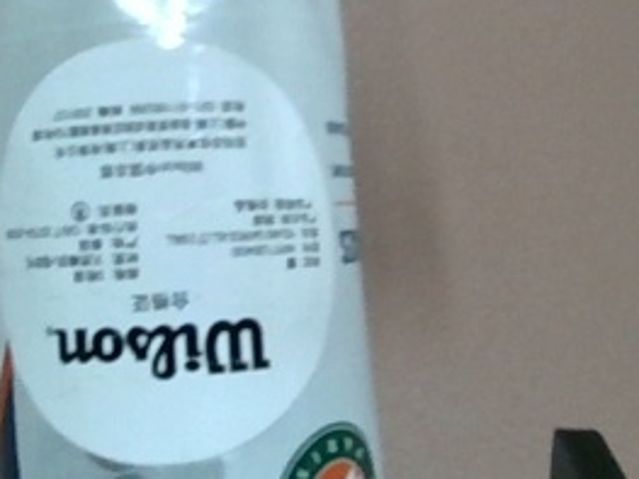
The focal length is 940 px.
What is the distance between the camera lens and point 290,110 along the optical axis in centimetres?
16.2

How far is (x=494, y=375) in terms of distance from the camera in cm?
23.7

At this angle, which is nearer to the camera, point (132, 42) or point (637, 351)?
point (132, 42)

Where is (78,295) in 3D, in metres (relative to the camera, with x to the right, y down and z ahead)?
(-0.039, 0.009, 0.154)

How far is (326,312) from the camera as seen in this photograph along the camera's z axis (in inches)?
6.44

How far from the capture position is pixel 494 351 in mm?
237

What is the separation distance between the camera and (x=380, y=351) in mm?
234

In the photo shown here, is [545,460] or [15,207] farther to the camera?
[545,460]

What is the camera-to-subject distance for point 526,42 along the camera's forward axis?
240 mm

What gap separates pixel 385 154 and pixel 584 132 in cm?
5.3

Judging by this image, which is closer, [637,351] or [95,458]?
[95,458]

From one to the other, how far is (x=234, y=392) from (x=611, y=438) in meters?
0.126

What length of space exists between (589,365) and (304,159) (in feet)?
0.373

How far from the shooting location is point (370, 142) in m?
0.234

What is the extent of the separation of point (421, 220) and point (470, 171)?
0.018 m

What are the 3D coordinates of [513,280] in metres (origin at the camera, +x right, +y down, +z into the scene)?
(0.049, 0.010, 0.238)

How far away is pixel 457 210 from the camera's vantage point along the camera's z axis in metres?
0.237

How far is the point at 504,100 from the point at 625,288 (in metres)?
0.057

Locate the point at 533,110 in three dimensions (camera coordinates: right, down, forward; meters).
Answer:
(0.055, -0.033, 0.240)

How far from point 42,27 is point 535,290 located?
0.139m

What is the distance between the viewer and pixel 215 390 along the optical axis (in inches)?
6.02
